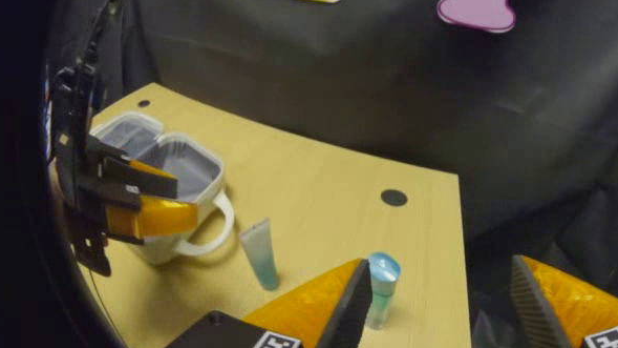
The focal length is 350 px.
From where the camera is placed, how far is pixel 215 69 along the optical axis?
2.900 ft

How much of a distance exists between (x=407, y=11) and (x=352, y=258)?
53.5cm

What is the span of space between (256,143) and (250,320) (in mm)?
715

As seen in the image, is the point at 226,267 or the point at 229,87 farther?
the point at 229,87

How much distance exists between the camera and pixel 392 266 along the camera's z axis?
1.039 feet

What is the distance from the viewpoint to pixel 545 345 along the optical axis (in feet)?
0.244

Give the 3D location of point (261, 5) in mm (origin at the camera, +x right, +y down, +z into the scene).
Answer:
(-149, -435, 707)

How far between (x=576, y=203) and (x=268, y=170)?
79.3 cm

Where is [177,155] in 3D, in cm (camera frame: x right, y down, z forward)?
(-28.7, -2.9, 66.8)

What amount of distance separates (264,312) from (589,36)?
769mm

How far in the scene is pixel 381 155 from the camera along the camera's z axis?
0.800 meters

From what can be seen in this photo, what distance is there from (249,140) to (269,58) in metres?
0.226

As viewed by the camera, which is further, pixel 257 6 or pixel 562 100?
pixel 257 6

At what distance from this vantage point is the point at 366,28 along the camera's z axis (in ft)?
2.019

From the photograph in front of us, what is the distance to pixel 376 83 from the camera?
2.249ft

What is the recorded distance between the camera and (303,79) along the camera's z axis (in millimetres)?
752

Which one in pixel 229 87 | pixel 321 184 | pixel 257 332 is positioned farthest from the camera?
pixel 229 87

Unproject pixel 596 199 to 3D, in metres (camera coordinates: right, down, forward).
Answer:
(0.722, 0.116, 0.621)

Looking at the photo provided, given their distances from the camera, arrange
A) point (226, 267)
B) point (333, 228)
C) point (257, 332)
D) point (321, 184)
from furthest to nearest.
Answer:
point (321, 184), point (333, 228), point (226, 267), point (257, 332)

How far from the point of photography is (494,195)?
748 mm

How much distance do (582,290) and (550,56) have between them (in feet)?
2.159

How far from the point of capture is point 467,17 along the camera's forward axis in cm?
52.2

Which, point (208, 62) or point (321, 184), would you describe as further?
point (208, 62)
